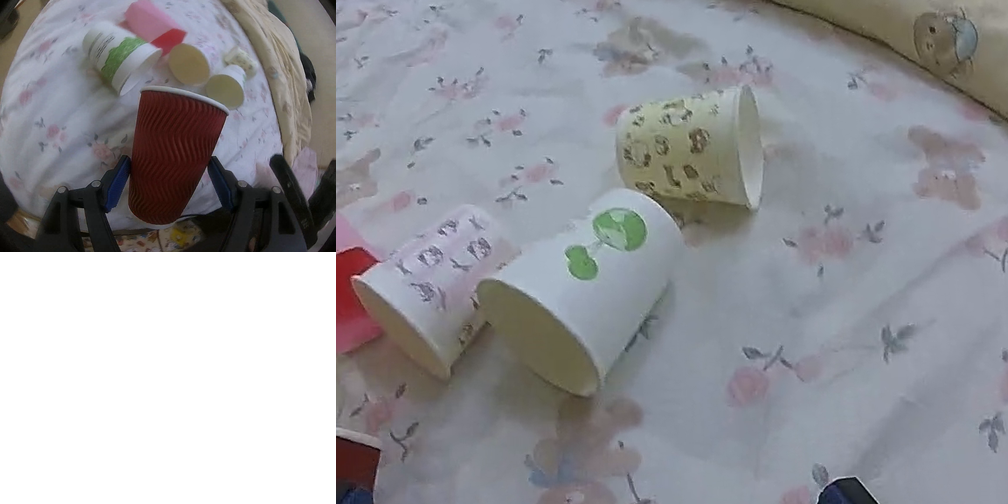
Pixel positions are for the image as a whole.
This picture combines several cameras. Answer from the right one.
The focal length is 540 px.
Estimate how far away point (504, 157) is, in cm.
36.0
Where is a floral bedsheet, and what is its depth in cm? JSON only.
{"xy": [880, 319], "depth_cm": 23.0}
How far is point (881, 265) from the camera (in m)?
0.243
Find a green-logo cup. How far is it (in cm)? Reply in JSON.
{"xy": [582, 297], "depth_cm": 21.1}
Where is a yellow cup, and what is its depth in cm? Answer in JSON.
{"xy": [691, 149], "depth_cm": 25.9}
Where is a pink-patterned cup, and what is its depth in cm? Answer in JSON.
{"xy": [434, 289], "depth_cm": 24.2}
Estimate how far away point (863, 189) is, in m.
0.267
